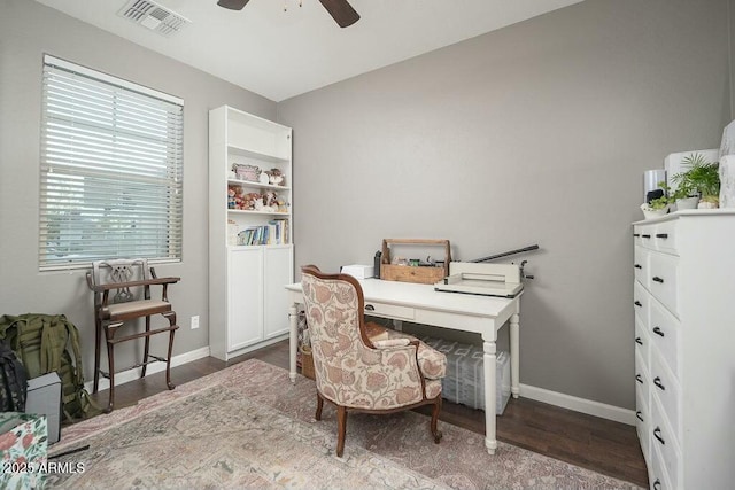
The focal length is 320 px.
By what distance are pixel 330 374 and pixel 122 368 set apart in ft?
6.22

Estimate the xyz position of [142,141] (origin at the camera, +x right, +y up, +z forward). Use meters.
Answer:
(-1.86, 0.86, 2.67)

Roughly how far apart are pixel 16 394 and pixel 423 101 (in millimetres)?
3147

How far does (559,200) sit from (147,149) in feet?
10.6

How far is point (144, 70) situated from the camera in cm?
264

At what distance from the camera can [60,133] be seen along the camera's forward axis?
2.23 m

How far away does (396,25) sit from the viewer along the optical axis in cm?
238

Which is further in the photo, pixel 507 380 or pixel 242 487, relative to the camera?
pixel 507 380

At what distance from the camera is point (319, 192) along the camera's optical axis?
3.42m

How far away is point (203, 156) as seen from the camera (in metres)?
3.07

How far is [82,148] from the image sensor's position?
2.33 meters

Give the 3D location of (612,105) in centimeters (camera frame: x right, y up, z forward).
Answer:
(154, 88, 202)

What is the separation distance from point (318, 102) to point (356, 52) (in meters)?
0.81

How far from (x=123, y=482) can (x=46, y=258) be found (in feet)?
5.29

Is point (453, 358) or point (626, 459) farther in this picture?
point (453, 358)

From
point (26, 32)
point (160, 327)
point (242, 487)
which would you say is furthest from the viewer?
point (160, 327)

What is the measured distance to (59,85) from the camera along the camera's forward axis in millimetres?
2232

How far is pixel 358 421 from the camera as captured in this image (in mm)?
1994

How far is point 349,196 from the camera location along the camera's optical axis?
10.5 ft

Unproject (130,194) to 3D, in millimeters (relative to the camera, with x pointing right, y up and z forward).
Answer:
(-1910, 407, 2594)

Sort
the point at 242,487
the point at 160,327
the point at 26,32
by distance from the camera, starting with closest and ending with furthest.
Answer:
the point at 242,487 → the point at 26,32 → the point at 160,327

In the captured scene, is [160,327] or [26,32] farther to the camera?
[160,327]

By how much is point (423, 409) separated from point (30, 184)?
298 cm
